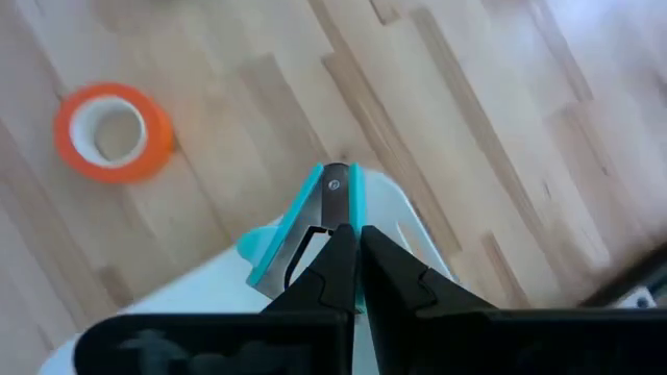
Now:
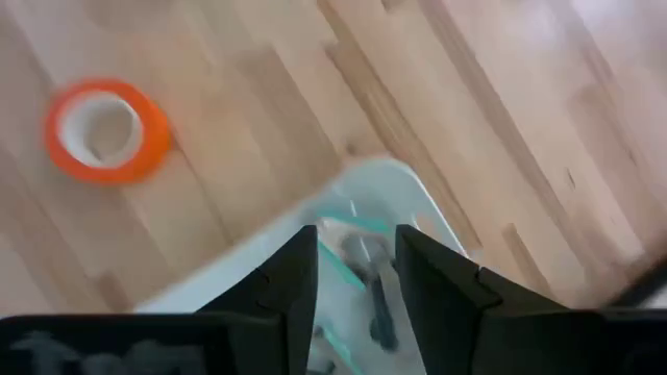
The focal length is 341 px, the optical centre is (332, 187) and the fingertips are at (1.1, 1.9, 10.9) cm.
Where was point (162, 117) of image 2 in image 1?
[166, 121]
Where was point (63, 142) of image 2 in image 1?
[73, 142]
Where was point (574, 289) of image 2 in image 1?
[545, 293]
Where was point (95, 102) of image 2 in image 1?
[104, 106]
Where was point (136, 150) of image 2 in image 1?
[140, 151]
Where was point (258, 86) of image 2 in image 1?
[258, 94]
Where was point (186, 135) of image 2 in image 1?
[187, 137]
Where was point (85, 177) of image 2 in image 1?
[93, 176]
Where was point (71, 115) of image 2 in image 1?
[81, 117]
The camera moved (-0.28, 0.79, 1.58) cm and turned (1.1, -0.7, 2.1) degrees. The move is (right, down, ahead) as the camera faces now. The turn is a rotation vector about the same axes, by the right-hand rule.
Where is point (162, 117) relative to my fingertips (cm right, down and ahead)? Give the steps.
In image 1: (166, 121)
Lens distortion: small
Without the rotation = (166, 121) rotated by (-1.1, 0.7, -2.1) degrees = (170, 134)
Parallax in y = 134 − 117 = 17 px
Pixels from centre = 134 − 187 = -53 px
Depth = (focal length × move down − pixels from centre × move ahead) ÷ parallax = (341 × 0.79 − (-53) × 1.58) ÷ 17 = (269.39 − (-83.74)) ÷ 17 = 353.13 ÷ 17 = 20.8 cm
Right of the camera = (x − centre x) × depth ÷ focal length = (162 − 332) × 20.8 ÷ 341 = -10.4 cm
Down from the camera = (y − centre y) × depth ÷ focal length = (117 − 187) × 20.8 ÷ 341 = -4.3 cm
From the fingertips = (right, down, depth) − fingertips = (-10.4, -4.3, 20.8) − (1.1, 1.9, 10.9) = (-11.5, -6.2, 9.9) cm
Is that point where the fingertips would close? no
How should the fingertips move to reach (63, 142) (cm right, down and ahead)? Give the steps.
In image 1: (73, 142)
Lens distortion: small
Without the rotation = (73, 142) rotated by (-1.1, 0.7, -2.1) degrees = (79, 158)
Parallax in x = 79 − 63 = 16 px
Pixels from centre = 79 − 332 = -253 px
Depth = (focal length × move right − pixels from centre × move ahead) ÷ parallax = (341 × (-0.28) − (-253) × 1.58) ÷ 16 = (-95.48 − (-399.74)) ÷ 16 = 304.26 ÷ 16 = 19.0 cm
Right of the camera ≈ -15.2 cm
Down from the camera ≈ -2.5 cm
From the fingertips = (right, down, depth) − fingertips = (-15.2, -2.5, 19.0) − (1.1, 1.9, 10.9) = (-16.3, -4.4, 8.1) cm
Is that point where the fingertips would close? no
